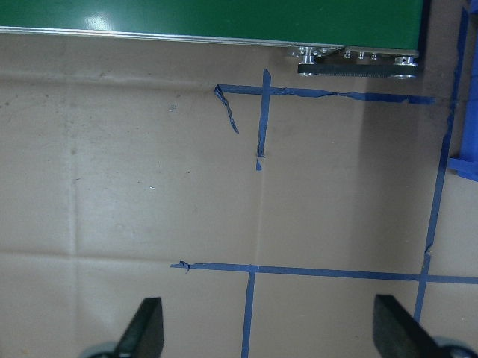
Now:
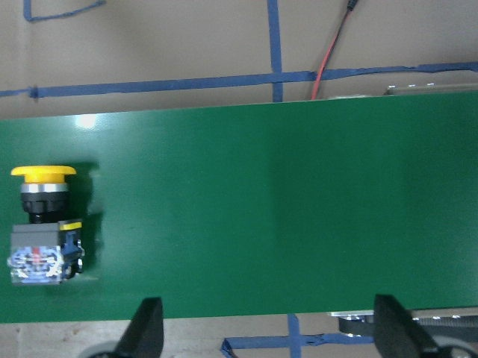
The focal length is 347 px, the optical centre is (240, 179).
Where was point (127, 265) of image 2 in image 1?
out of view
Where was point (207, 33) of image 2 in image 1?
out of view
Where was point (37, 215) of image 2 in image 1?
out of view
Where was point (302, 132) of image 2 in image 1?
out of view
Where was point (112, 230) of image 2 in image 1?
out of view
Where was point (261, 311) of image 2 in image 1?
[247, 39]
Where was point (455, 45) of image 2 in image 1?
out of view
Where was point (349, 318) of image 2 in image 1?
[306, 64]
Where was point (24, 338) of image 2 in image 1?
[70, 74]
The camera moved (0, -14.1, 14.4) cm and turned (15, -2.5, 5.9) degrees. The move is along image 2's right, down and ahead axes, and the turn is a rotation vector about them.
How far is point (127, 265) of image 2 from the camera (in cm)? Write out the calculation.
In image 1: out of view, so can't triangulate
Depth ~ 25.3 cm
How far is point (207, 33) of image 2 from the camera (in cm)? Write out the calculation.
In image 1: out of view, so can't triangulate
Depth ~ 33.8 cm
